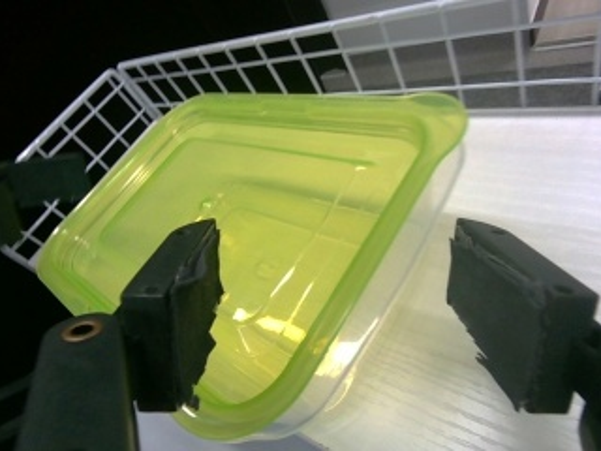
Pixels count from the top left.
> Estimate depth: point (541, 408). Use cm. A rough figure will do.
Maybe 8 cm.
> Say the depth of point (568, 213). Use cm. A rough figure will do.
Depth: 32 cm.
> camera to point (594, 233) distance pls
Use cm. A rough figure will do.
It's roughly 30 cm from the lens.
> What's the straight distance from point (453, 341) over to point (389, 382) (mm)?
About 60 mm apart.
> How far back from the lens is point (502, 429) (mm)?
Roughly 269 mm.
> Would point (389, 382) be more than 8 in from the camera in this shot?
Yes.
